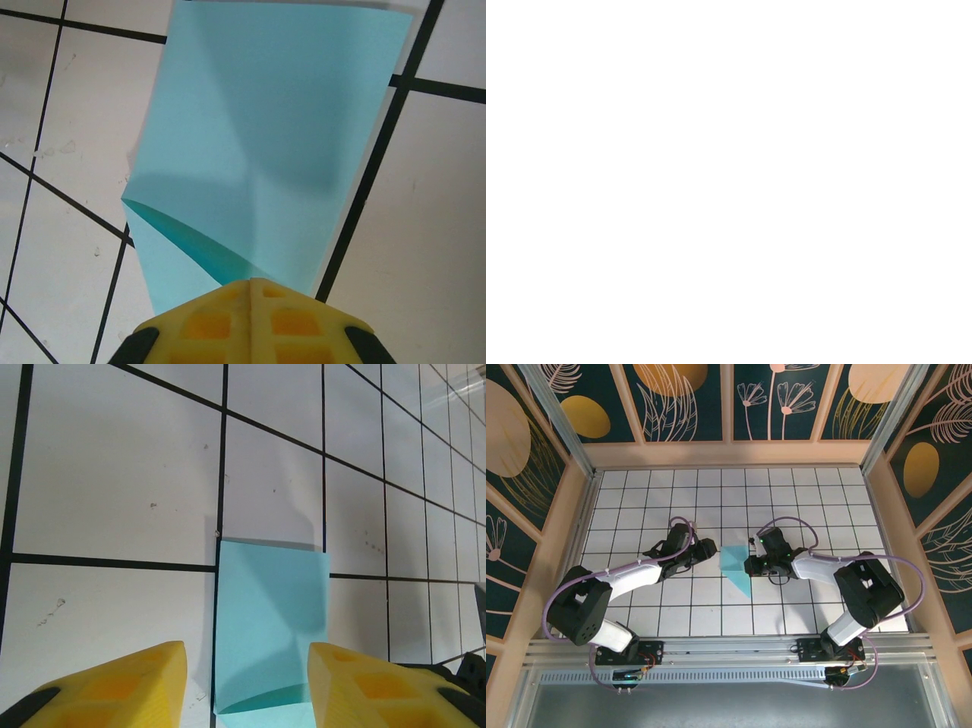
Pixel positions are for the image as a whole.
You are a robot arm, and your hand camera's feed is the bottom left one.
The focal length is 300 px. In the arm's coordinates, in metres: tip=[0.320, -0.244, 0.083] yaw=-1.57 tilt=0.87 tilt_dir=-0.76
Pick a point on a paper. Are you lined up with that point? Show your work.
Paper: at (270, 615)
Where the gripper would land if lowered straight down: (152, 629)
Offset right in the picture: about 0.079 m
Offset up in the picture: about 0.003 m
Picture right, in the arm's axes = (cos(yaw), sin(yaw)) = (cos(-1.57), sin(-1.57)) = (0.001, -1.000)
Picture up, in the arm's axes = (-sin(yaw), cos(yaw)) = (1.000, 0.001)
Move = offset right * picture right + offset up * picture up = 0.079 * (0.001, -1.000) + 0.003 * (1.000, 0.001) = (0.003, -0.079) m
Goal = tip + move = (0.320, -0.244) + (0.003, -0.079) = (0.323, -0.323) m
Length of the move = sqrt(0.003^2 + (-0.079)^2) = 0.079 m
Lined up (within 0.02 m)? 0.079 >= 0.02, so no
